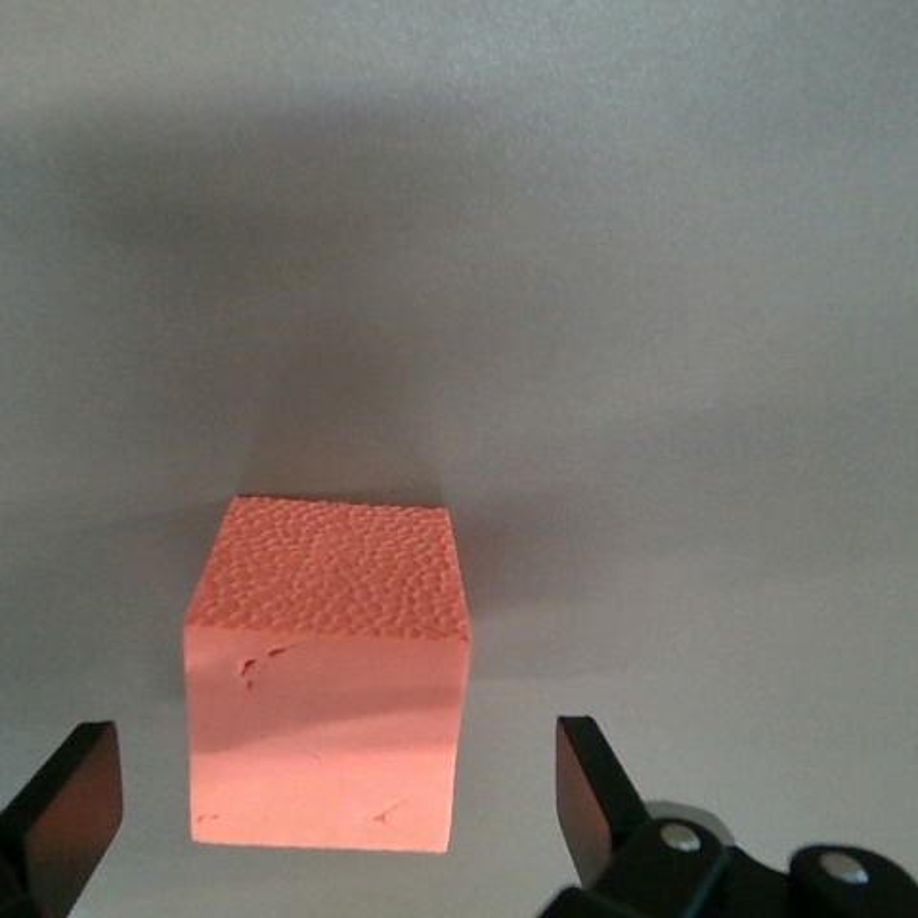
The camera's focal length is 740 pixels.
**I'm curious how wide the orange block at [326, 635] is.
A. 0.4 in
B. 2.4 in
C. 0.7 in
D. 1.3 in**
B.

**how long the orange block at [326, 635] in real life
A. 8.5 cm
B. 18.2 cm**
A.

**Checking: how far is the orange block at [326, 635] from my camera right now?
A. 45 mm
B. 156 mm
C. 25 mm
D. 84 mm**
B.

